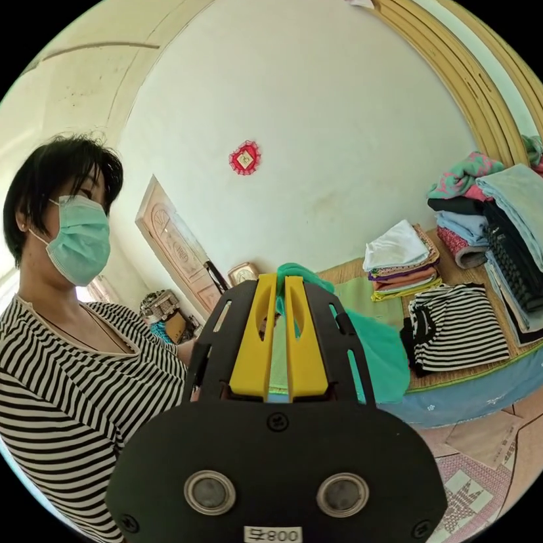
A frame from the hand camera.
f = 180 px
The z-distance from the camera to the surface at (263,127) is 114.7 centimetres.
The z-distance from the camera to the surface at (358,196) is 114.4 centimetres.
The z-distance from the camera to the surface at (421,221) is 100.3 centimetres.
The z-distance from the camera to the surface at (399,198) is 101.2 centimetres.
The z-distance from the camera to the surface at (283,132) is 112.1 centimetres.
The z-distance from the camera to the surface at (421,328) is 49.9 centimetres.
In camera coordinates, the surface at (417,323) has a depth of 52.8 centimetres.
